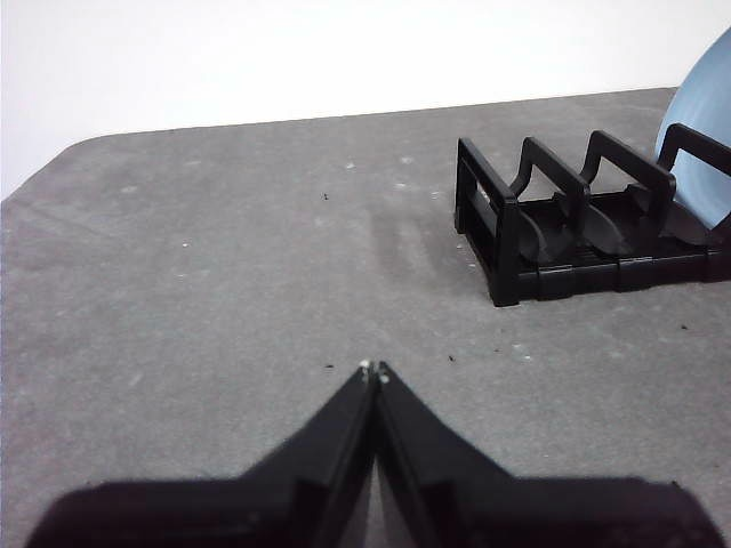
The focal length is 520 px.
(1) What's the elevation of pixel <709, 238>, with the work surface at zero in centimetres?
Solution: 2.7
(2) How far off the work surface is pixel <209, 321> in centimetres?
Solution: 0.0
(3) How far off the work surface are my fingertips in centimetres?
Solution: 11.6
